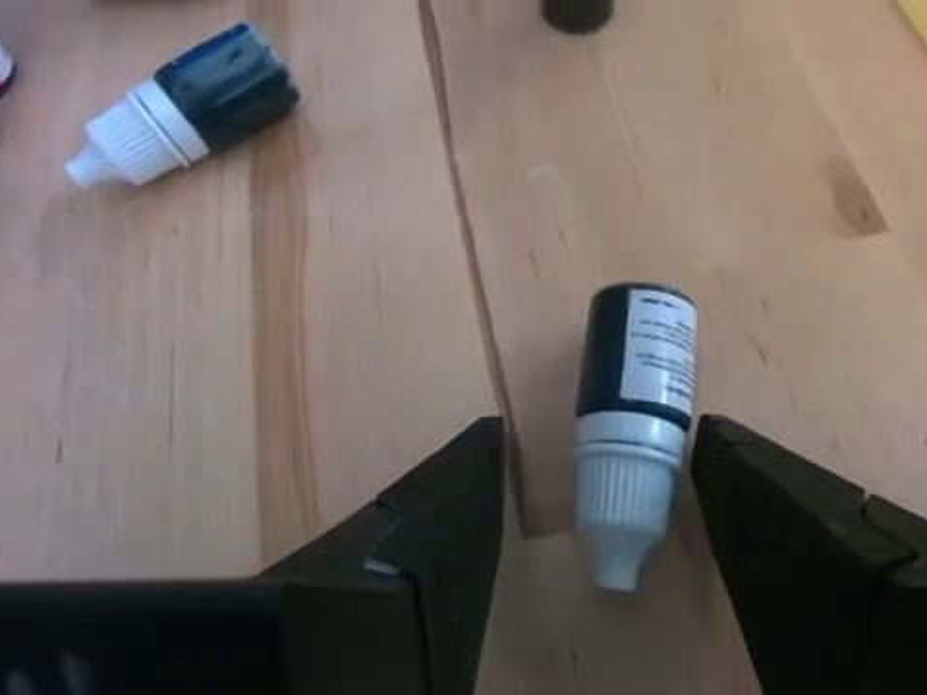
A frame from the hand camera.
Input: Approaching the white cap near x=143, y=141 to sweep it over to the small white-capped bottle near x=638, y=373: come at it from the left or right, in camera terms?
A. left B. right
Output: A
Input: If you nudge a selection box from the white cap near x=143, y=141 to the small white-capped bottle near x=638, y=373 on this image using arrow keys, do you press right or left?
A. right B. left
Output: A
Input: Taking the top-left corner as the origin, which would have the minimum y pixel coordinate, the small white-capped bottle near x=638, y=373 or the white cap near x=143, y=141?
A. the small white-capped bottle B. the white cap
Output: B
